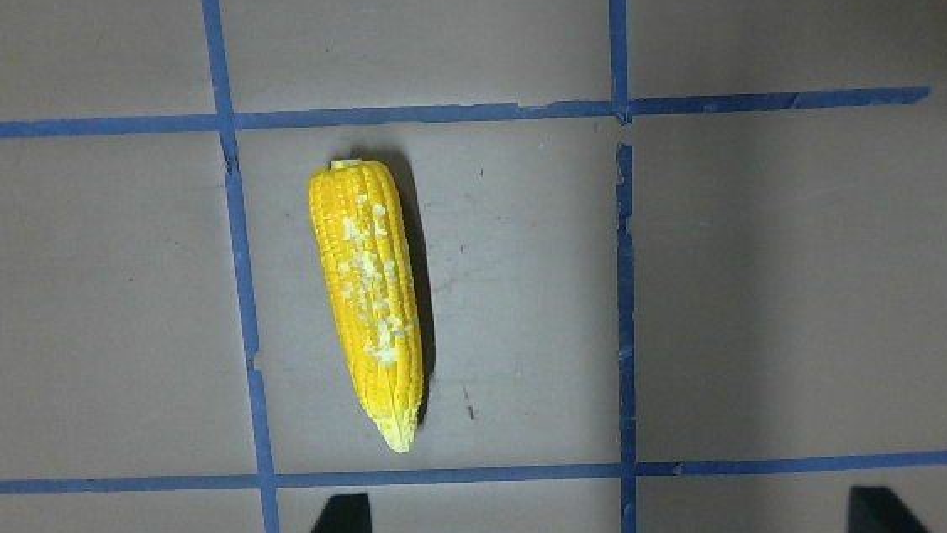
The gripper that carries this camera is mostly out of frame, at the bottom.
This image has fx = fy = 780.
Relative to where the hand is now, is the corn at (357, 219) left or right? The answer is left.
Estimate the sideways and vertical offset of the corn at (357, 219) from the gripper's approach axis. It's 119mm to the left and 33mm up in the gripper's frame.
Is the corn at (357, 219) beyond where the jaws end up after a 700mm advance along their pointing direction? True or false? False
